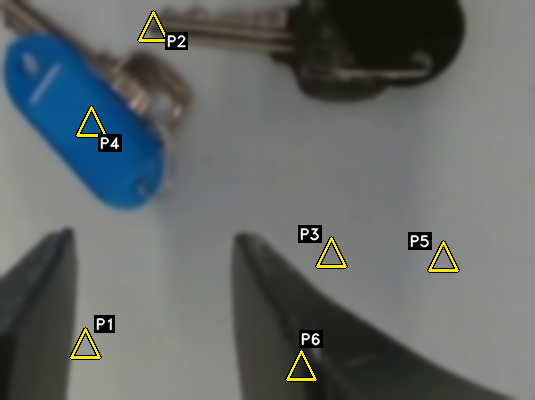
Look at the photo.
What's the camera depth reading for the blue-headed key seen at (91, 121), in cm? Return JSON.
{"value_cm": 17.2}
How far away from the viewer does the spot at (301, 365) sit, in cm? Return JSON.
{"value_cm": 8.7}
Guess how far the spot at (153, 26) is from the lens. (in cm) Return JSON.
{"value_cm": 16.7}
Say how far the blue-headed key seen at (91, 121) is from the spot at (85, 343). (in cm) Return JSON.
{"value_cm": 6.0}
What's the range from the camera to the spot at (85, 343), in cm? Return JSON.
{"value_cm": 19.7}
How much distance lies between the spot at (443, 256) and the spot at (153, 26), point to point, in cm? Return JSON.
{"value_cm": 7.8}
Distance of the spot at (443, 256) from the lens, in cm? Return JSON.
{"value_cm": 16.6}
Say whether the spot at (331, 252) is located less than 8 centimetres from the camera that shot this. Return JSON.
{"value": false}
